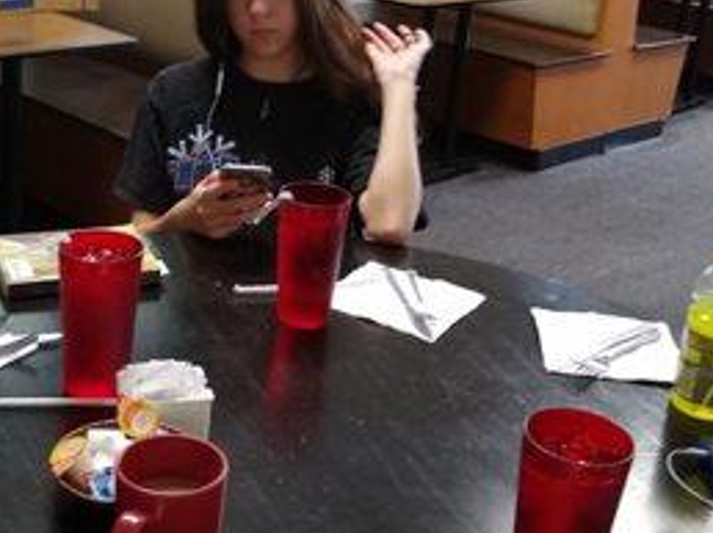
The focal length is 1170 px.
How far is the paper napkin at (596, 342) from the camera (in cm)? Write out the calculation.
Edges: (537, 339), (679, 354)
Real size: about 16.4 cm
Size in the image = sqrt((679 - 537)^2 + (354 - 339)^2) = 143 px
Distance = focal length * real size / size in the image = 1170 * 16.4 / 143 = 134.2 cm
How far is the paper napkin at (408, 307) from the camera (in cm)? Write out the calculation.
Edges: (341, 280), (462, 320)
Real size: about 15.6 cm
Size in the image = sqrt((462 - 341)^2 + (320 - 280)^2) = 127 px
Distance = focal length * real size / size in the image = 1170 * 15.6 / 127 = 143.7 cm
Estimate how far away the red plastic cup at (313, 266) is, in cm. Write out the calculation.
Edges: (319, 183), (292, 329)
Real size: about 16.5 cm
Size in the image = sqrt((319 - 292)^2 + (329 - 183)^2) = 148 px
Distance = focal length * real size / size in the image = 1170 * 16.5 / 148 = 130.4 cm
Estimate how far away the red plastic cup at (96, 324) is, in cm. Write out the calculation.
Edges: (100, 227), (100, 399)
Real size: about 16.6 cm
Size in the image = 399 - 227 = 172 px
Distance = focal length * real size / size in the image = 1170 * 16.6 / 172 = 112.9 cm
